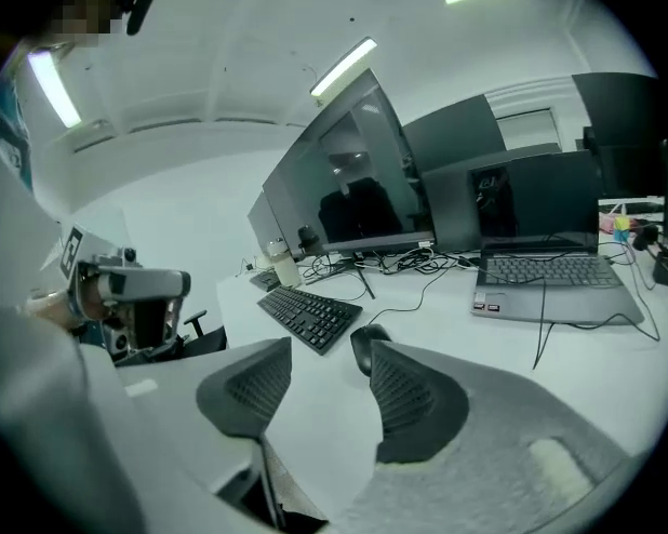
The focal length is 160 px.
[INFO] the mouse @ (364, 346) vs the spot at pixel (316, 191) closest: mouse @ (364, 346)
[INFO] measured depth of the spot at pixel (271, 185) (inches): 23.2
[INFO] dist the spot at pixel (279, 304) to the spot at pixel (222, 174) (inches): 105.7
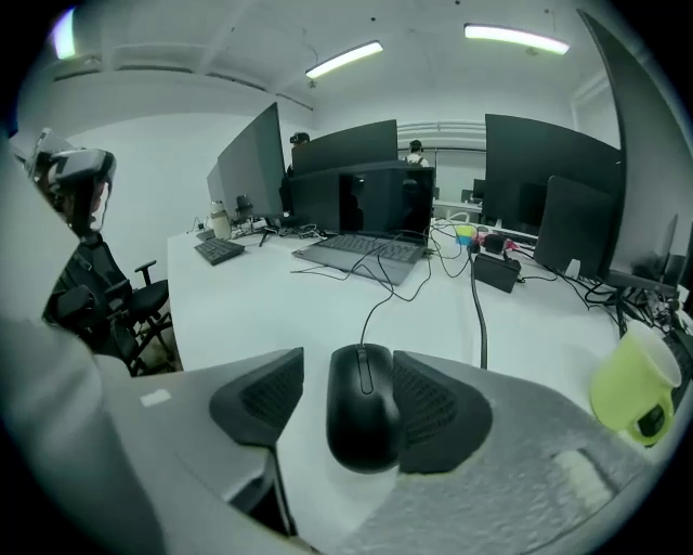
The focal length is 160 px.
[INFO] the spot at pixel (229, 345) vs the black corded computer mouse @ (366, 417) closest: black corded computer mouse @ (366, 417)
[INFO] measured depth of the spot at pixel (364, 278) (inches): 12.1
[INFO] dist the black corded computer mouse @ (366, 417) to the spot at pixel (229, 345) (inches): 7.2
